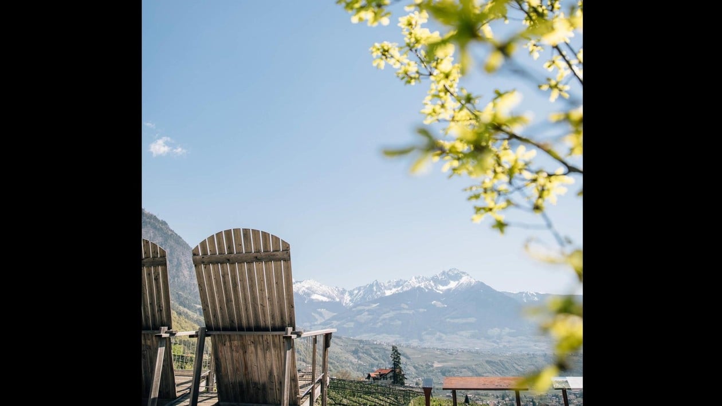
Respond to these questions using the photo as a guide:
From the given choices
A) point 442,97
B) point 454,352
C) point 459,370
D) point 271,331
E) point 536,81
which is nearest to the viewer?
point 536,81

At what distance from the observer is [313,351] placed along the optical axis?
3.63 metres

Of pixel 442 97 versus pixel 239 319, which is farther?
pixel 239 319

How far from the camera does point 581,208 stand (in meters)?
0.49

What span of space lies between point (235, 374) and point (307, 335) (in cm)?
78

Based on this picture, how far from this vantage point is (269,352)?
3422 millimetres

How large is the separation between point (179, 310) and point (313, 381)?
42602 millimetres

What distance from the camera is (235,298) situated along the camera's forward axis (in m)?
3.50

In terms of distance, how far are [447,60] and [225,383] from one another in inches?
131

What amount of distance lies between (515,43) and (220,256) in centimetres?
326

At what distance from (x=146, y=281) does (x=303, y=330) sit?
134 centimetres

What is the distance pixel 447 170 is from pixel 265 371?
3.02m

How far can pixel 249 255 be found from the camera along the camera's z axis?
3.44m

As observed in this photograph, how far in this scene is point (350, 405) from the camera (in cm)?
634

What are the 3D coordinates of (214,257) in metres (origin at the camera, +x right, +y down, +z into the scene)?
(-1.18, 0.44, 3.54)

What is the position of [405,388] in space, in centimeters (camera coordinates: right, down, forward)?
(79, 326, 772)

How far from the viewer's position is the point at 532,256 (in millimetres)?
599

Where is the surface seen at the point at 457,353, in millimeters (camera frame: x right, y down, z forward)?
(17098, 26585, 77938)

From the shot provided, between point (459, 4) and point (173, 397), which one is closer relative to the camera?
point (459, 4)

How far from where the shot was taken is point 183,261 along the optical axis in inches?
3036

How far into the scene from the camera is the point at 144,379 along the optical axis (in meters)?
3.55

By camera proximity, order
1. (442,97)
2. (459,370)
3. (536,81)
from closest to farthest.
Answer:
(536,81)
(442,97)
(459,370)

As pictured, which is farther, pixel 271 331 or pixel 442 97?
pixel 271 331
